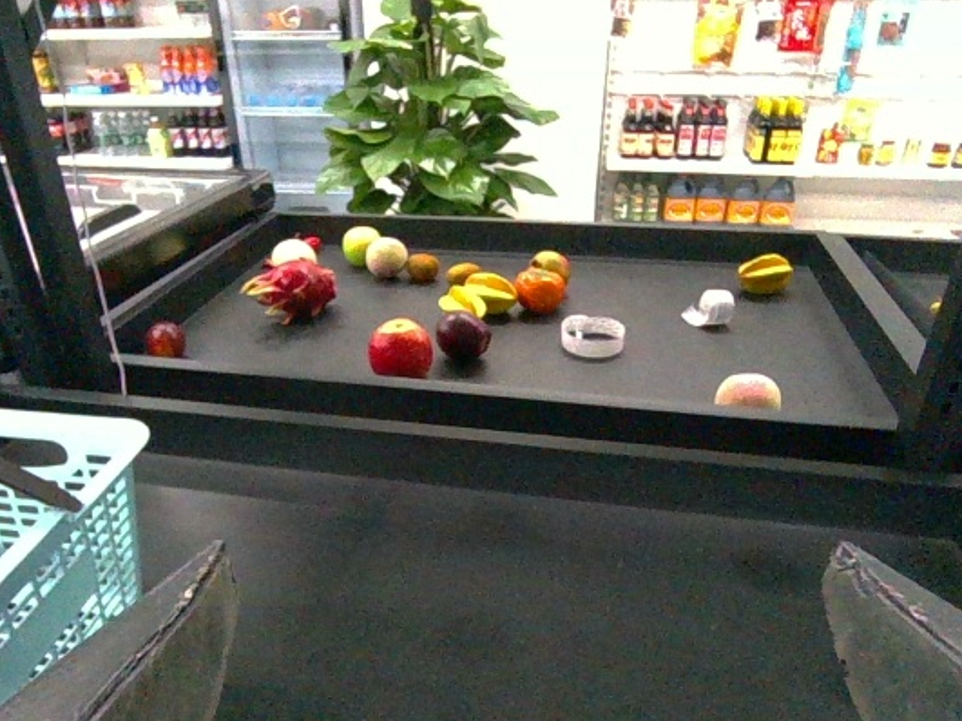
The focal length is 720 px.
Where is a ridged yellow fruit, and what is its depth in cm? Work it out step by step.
Position in the image: (767, 276)
Opposite edges: (738, 274), (792, 274)
Apparent span = 792 - 738 = 54 px
Physical span ≈ 9.5 cm
Depth = focal length · physical span / apparent span = 720 · 9.5 / 54 = 126.7 cm
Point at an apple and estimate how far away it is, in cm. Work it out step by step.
Position in the image: (401, 348)
Opposite edges: (368, 347), (432, 347)
Apparent span = 432 - 368 = 64 px
Physical span ≈ 9.4 cm
Depth = focal length · physical span / apparent span = 720 · 9.4 / 64 = 105.8 cm
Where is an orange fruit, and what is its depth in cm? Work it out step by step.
Position in the image: (540, 288)
Opposite edges: (517, 279), (561, 301)
Apparent span = √((561 - 517)² + (301 - 279)²) = 49 px
Physical span ≈ 8.7 cm
Depth = focal length · physical span / apparent span = 720 · 8.7 / 49 = 127.8 cm
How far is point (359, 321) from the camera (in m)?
1.273
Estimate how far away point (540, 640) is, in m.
0.647
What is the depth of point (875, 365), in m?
1.050
